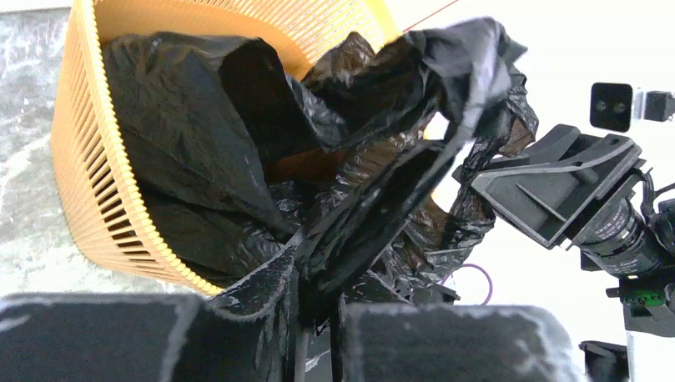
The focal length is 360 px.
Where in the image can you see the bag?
[199,148]

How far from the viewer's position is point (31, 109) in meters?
0.36

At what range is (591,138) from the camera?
297 millimetres

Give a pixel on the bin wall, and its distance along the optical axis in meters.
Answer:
(83, 156), 0.220 meters

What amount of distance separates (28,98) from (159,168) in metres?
0.26

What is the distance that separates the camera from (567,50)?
67.2 centimetres

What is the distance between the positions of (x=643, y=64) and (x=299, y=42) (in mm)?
603

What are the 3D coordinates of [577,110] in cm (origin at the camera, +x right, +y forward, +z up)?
(44.8, 66.8, 15.0)

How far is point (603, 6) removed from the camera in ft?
2.07

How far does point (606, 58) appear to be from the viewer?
0.63 meters

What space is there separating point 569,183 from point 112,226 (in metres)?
0.32

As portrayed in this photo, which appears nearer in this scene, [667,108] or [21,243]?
[667,108]

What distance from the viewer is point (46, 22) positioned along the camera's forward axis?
0.38 meters

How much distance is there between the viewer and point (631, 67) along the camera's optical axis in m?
0.61

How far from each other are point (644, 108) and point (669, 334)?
21.2cm

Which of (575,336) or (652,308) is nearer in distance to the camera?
(652,308)

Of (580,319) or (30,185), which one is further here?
(580,319)

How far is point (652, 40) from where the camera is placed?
23.26 inches

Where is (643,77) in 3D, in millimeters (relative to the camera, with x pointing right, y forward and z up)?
(514, 602, 191)
